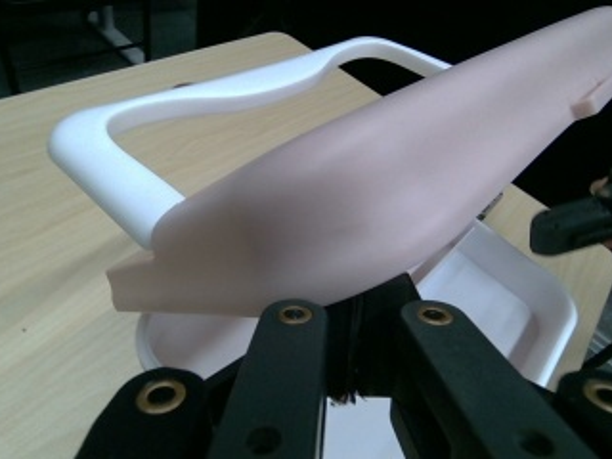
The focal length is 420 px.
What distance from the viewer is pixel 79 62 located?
1.586m

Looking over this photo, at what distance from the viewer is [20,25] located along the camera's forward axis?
5.375 feet

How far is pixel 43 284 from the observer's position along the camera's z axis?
31.8 cm

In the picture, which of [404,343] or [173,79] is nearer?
[404,343]

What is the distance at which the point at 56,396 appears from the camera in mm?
271

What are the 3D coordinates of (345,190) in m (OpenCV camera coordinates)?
(0.007, -0.007, 0.075)

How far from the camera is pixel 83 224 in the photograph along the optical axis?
36.1 centimetres

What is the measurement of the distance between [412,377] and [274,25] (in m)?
1.587

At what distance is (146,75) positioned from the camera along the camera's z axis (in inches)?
20.80

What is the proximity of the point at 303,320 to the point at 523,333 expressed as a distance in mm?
242

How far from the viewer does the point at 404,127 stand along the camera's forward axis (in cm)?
8.1

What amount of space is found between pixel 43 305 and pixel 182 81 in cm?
34.2

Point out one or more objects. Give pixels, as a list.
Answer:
- handle [117, 161]

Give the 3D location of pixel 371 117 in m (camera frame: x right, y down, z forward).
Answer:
(0.013, -0.022, 0.080)

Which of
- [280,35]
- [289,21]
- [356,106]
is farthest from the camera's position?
[289,21]

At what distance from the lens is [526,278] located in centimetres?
27.2

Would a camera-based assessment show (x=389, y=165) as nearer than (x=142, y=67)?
Yes

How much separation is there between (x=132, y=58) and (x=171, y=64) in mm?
1302
